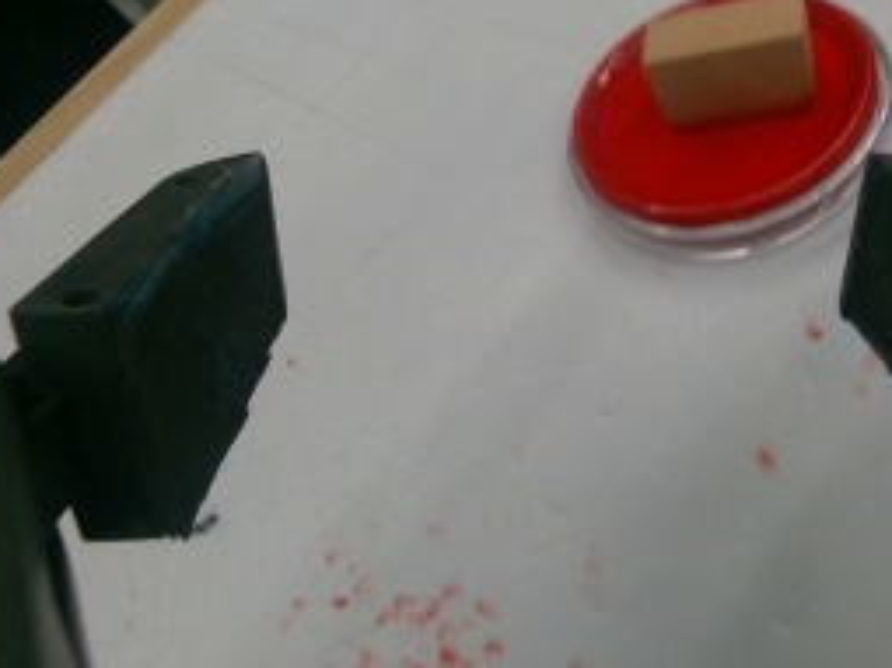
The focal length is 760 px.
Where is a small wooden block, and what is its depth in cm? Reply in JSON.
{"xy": [729, 50], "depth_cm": 16.6}
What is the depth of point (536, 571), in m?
0.156
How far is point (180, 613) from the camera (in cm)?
18.7
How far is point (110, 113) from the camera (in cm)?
36.8
